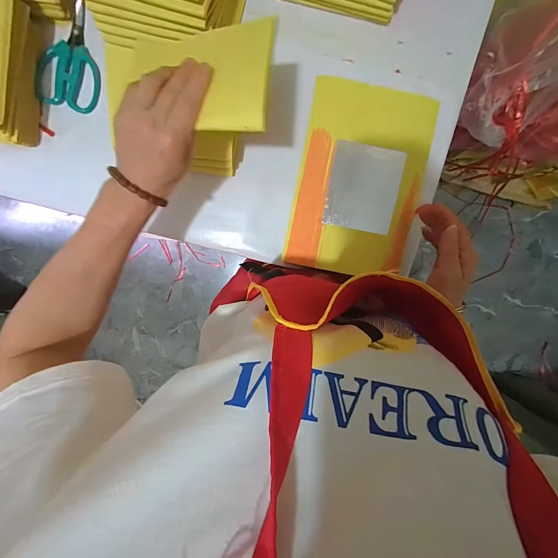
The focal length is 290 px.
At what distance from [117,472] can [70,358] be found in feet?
0.595

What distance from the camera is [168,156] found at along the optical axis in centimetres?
26.3

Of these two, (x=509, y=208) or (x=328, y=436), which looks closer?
(x=328, y=436)

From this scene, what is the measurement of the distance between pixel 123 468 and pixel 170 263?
4.169 ft

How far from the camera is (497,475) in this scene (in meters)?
0.153

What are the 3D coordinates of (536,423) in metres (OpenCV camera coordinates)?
(0.952, 0.534, 1.067)

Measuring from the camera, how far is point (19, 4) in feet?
1.154

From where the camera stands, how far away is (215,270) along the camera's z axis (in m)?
1.366

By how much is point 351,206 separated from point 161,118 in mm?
237

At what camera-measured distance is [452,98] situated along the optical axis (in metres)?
0.410

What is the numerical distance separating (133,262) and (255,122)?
1267mm

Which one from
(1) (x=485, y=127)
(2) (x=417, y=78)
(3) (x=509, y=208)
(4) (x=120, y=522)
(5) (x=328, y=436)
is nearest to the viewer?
(4) (x=120, y=522)

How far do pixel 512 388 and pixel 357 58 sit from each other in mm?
1722

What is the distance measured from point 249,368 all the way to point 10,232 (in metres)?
1.794

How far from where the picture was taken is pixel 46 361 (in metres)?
0.258

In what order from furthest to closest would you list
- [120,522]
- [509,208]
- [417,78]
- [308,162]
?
[509,208] > [417,78] > [308,162] > [120,522]

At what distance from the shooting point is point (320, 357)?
0.181 meters

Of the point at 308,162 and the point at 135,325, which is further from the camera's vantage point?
the point at 135,325

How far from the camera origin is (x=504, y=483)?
0.155 m

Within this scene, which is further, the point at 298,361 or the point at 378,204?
the point at 378,204

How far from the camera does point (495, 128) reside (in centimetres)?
49.8

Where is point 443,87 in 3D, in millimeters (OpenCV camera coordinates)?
(232, -270, 407)

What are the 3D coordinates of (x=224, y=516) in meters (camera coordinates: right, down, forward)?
(-0.024, 0.107, 0.129)
